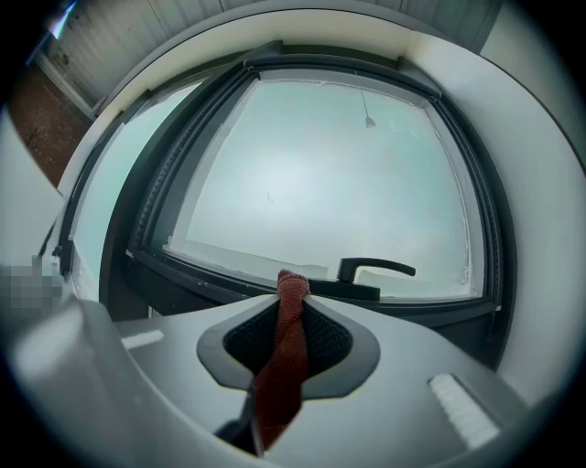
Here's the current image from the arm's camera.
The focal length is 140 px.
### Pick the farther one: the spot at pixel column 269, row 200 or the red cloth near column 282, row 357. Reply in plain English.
Comparing how far the spot at pixel column 269, row 200 and the red cloth near column 282, row 357 are from the camera, the farther is the spot at pixel column 269, row 200.

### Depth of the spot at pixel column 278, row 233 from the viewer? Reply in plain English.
Looking through the camera, the spot at pixel column 278, row 233 is about 25.6 cm away.

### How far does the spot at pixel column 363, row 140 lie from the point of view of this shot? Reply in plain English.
The range from the camera to the spot at pixel column 363, row 140 is 30.4 cm.

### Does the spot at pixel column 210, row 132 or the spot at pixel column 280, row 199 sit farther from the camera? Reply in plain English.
Of the spot at pixel column 210, row 132 and the spot at pixel column 280, row 199, the one with the larger depth is the spot at pixel column 210, row 132.

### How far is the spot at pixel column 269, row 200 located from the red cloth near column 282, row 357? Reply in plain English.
Going straight from the spot at pixel column 269, row 200 to the red cloth near column 282, row 357 covers 25.1 cm.

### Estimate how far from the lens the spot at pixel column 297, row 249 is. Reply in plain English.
The depth of the spot at pixel column 297, row 249 is 24.6 cm.

